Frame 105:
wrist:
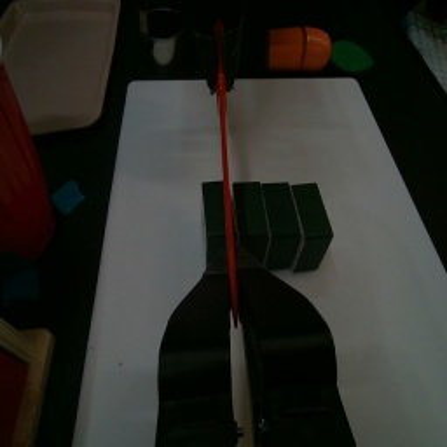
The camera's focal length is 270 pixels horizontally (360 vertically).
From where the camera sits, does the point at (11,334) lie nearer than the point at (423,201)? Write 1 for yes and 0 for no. 1
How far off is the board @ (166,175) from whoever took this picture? Estimated at 10.1 inches.
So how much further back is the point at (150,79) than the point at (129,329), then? Estimated 5.2 inches.
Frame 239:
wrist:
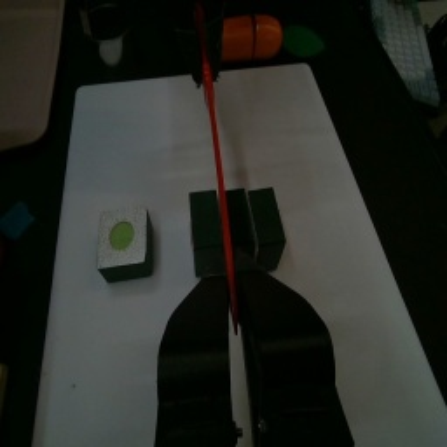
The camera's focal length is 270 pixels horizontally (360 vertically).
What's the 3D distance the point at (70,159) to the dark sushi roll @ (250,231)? Straight line: 7.9 inches.
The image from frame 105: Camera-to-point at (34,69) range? About 12.8 inches from the camera.
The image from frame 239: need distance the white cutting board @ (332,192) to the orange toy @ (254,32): Around 7.1 inches.
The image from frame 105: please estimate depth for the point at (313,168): Roughly 10.4 inches from the viewpoint.
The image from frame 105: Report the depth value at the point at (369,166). 10.5 inches from the camera.
